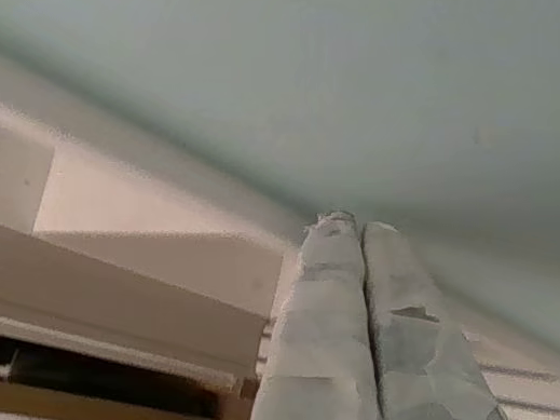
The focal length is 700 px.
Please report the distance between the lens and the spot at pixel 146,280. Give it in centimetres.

~102.1 centimetres

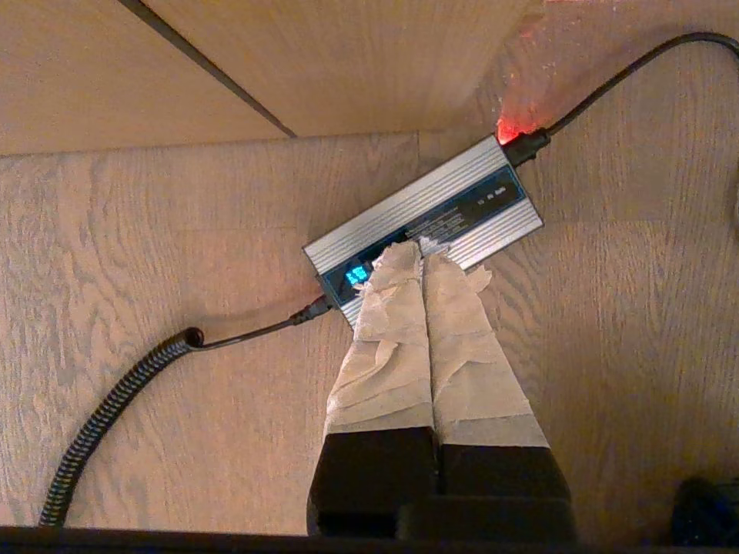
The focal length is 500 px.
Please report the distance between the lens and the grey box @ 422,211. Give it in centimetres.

~49.1 centimetres

